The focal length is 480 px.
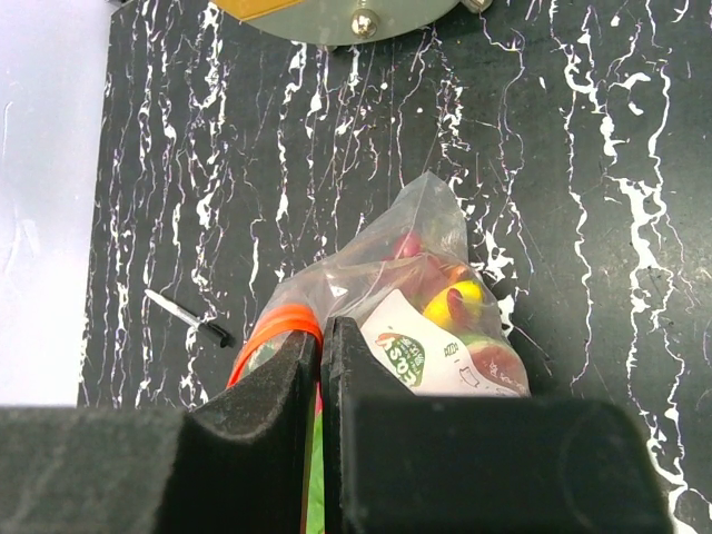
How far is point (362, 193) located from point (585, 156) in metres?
0.187

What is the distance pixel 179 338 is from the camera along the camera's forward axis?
56.5 cm

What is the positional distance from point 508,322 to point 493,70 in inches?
7.85

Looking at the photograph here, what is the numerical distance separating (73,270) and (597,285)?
2.317 ft

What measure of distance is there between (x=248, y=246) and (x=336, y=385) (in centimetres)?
44.2

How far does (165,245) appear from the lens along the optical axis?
600mm

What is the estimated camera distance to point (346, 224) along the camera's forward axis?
1.470ft

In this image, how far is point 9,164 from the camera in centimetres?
65.2

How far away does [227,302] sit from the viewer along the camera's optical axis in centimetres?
52.5

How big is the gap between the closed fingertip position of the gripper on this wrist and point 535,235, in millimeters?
251

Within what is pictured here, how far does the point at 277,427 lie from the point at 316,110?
453 millimetres

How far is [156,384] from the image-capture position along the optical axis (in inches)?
22.85

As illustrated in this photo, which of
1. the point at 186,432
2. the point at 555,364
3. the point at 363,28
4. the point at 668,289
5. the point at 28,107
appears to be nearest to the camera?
the point at 186,432

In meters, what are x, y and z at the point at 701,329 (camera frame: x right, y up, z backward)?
(0.209, -0.038, -0.292)

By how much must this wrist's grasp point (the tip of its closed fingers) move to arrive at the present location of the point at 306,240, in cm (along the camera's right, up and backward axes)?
(-3.8, 4.4, -32.4)

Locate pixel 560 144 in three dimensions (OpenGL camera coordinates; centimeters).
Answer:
(14.8, 8.9, -35.0)

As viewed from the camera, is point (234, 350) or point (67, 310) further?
point (67, 310)

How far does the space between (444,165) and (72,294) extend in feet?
1.976

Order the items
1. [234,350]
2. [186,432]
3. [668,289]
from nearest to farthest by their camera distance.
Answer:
[186,432] → [668,289] → [234,350]

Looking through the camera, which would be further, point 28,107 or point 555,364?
point 28,107

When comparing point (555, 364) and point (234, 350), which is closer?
point (555, 364)

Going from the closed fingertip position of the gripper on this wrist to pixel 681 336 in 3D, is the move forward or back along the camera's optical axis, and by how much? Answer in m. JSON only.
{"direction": "forward", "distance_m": 0.148}

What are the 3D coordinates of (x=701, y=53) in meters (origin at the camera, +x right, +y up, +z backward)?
(0.220, 0.136, -0.309)

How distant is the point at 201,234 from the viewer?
22.15 inches

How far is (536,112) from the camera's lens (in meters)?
0.362

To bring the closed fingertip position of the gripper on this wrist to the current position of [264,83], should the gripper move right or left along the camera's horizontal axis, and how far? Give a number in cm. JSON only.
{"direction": "left", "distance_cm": 9.2}

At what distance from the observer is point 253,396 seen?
0.274 feet
